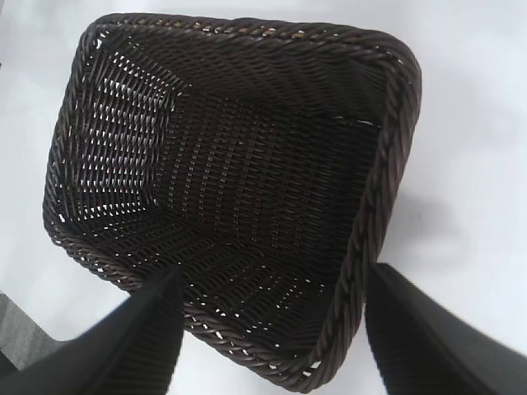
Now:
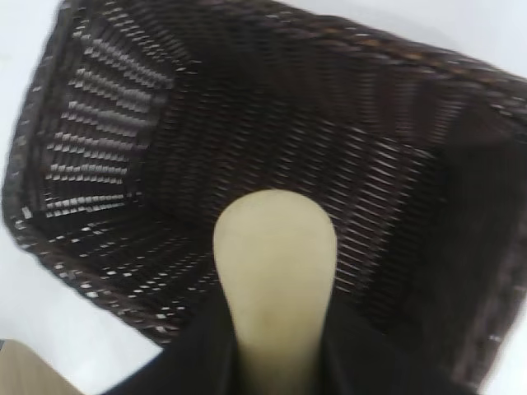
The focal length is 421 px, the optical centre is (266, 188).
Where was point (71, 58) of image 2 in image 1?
[85, 95]
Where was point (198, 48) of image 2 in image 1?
[181, 73]
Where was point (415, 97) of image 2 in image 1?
[317, 69]
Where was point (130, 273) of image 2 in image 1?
[130, 254]
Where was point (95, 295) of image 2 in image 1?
[102, 269]
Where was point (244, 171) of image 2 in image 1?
[230, 167]
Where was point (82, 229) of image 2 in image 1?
[103, 227]
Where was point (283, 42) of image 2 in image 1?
[217, 48]
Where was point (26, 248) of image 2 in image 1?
[59, 243]
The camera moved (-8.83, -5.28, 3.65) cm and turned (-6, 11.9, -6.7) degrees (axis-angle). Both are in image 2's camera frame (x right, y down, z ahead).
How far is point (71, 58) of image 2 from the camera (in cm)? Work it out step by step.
Same point in image 1: (85, 95)
Lens distortion: small
With the camera's turn undone = (85, 95) rotated by (6, -11.9, 6.7) degrees = (-22, 3)
Shift in x = -22 - 71 = -93 px
Pixels from centre = -22 - 266 = -288 px
Depth = (focal length × move right - pixels from centre × move ahead) / shift = (421 × (-8.83) - (-288) × 3.65) / (-93) = (-3717.43 - (-1051.2)) / (-93) = -2666.23 / (-93) = 28.7 cm
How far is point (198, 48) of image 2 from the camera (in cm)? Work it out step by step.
Same point in image 1: (181, 73)
Lens distortion: small
With the camera's turn undone = (181, 73) rotated by (6, -11.9, 6.7) degrees = (98, -1)
Shift in x = 98 - 198 = -100 px
Pixels from centre = 98 - 266 = -168 px
Depth = (focal length × move right - pixels from centre × move ahead) / shift = (421 × (-8.83) - (-168) × 3.65) / (-100) = (-3717.43 - (-613.2)) / (-100) = -3104.23 / (-100) = 31.0 cm
